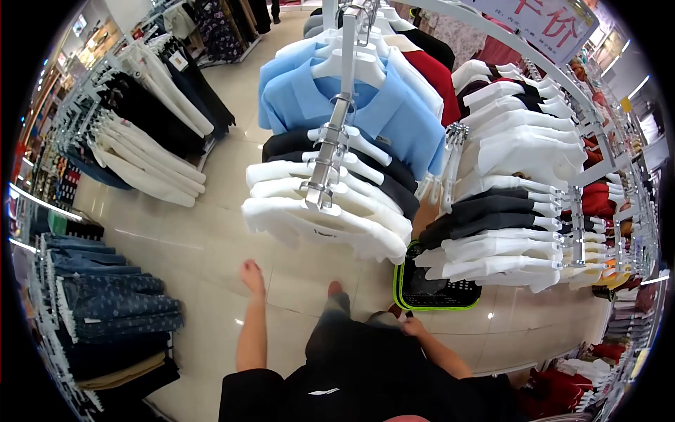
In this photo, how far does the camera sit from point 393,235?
0.45 metres

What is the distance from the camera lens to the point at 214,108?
54.08 inches

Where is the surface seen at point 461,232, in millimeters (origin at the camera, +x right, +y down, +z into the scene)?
(334, 50, 557)

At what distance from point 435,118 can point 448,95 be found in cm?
17.2

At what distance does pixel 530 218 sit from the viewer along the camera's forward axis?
1.433 feet

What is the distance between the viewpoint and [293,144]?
0.48 metres

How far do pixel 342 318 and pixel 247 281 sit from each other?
0.34m

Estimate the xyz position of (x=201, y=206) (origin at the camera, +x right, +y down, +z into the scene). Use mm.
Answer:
(-1205, -67, 1561)

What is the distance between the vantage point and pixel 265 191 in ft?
1.56

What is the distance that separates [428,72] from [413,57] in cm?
5.0

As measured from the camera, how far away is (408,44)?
1.155 feet

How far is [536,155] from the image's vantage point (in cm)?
38.1

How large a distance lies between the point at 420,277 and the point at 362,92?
1.29 meters

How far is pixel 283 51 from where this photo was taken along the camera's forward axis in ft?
1.25

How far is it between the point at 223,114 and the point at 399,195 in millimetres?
1740

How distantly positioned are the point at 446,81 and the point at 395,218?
35.6 centimetres

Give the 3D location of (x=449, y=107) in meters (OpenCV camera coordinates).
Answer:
(0.283, -0.287, 0.484)

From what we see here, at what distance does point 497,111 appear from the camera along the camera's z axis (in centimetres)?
46.8
